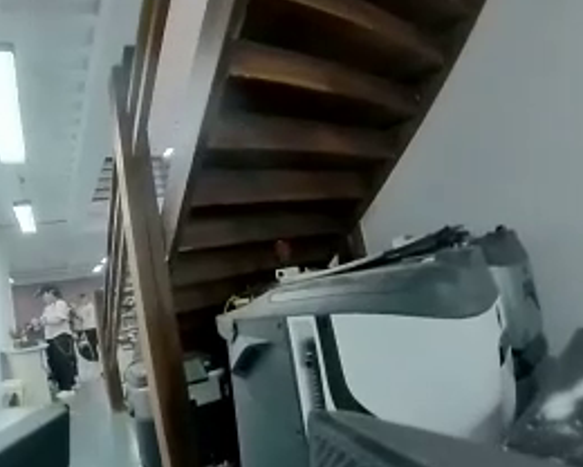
40 cm: is the point at (483, 261) farther than that from the camera? Answer yes or no.
Answer:
Yes
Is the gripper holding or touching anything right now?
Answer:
I can't see the gripper clearly holding or touching anything in this view.
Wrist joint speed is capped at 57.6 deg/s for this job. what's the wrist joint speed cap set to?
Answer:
57.6 deg/s
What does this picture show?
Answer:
A bulky grey and white unit sitting under a dark wooden staircase in a lit indoor room, with people in the background on the left.
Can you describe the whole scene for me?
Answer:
It's an indoor space with a dark wooden open staircase rising overhead and a big grey and white machine-like unit beneath it, with dark items lying on top. On the left, past the wooden railing, a person in a light top and dark trousers stands in the background under ceiling lights. A plain pale wall is on the right.
